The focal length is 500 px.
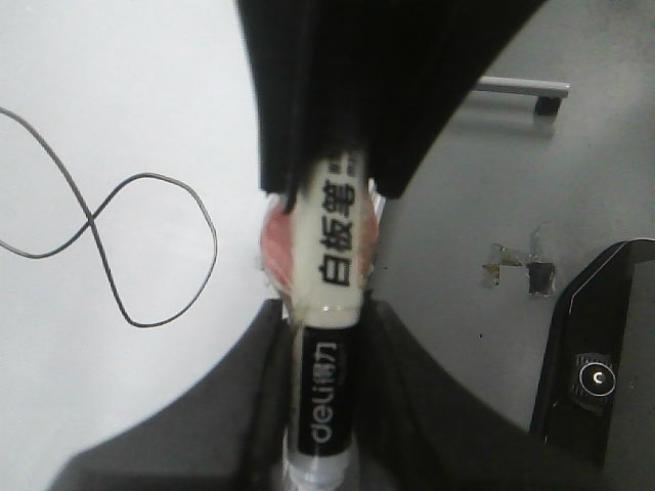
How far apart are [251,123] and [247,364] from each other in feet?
0.935

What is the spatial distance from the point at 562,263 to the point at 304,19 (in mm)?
1077

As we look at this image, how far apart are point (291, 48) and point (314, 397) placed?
7.1cm

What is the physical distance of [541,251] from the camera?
1.048 metres

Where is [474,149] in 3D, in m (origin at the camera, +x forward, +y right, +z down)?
(1.193, 0.346, -0.173)

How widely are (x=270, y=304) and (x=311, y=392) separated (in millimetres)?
22

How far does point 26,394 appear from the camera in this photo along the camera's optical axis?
10.55 inches

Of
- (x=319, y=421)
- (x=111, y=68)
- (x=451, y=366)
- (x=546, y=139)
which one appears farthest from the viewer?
(x=546, y=139)

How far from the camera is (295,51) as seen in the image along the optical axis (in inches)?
2.79

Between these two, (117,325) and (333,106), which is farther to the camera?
(117,325)

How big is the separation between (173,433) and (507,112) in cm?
127.2

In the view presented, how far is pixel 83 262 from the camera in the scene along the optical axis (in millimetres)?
287

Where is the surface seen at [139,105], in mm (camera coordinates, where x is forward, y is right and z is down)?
(307, -115, -71)

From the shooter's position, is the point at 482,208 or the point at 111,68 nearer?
the point at 111,68

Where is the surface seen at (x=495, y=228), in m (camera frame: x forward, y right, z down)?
(1.094, 0.364, 0.013)

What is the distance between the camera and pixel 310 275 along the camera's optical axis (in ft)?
0.338

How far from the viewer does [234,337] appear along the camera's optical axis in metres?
0.346

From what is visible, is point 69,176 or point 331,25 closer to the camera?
point 331,25

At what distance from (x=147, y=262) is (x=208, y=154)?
0.080 meters

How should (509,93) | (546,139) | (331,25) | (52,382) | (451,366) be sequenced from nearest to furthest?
1. (331,25)
2. (52,382)
3. (451,366)
4. (546,139)
5. (509,93)

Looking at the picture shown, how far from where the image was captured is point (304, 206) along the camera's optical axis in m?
0.101

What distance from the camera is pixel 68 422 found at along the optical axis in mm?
281

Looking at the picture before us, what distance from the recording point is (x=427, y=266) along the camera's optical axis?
3.596ft
